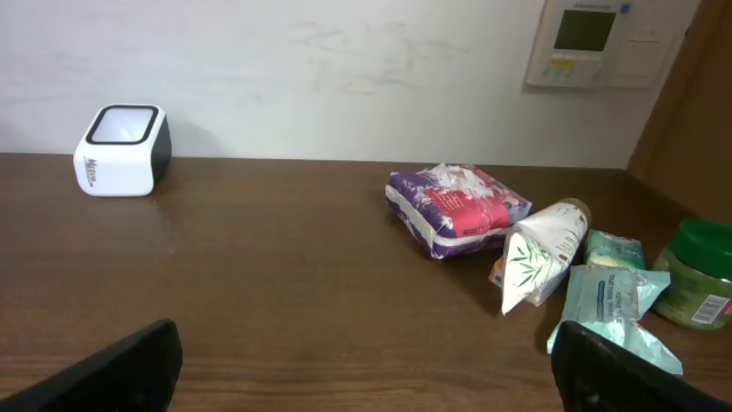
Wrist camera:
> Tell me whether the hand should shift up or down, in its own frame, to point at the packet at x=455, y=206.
Down.
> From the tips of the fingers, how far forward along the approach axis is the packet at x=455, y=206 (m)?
Around 0.281 m.
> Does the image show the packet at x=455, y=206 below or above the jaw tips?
Above.
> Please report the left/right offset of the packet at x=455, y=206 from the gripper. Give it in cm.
9.5 cm right.
